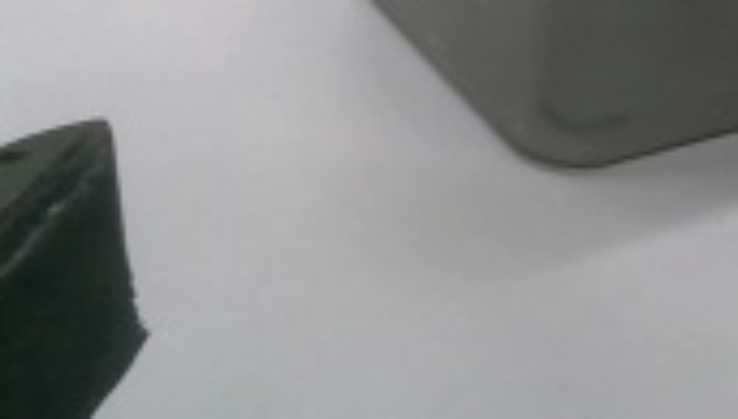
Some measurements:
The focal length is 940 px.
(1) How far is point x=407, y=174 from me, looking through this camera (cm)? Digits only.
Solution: 25.5
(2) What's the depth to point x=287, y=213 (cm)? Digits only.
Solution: 24.1
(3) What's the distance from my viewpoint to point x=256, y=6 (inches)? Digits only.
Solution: 13.3
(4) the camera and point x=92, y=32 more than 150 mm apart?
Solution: yep
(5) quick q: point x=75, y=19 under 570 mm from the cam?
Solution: yep
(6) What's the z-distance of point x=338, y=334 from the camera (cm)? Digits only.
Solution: 20.8
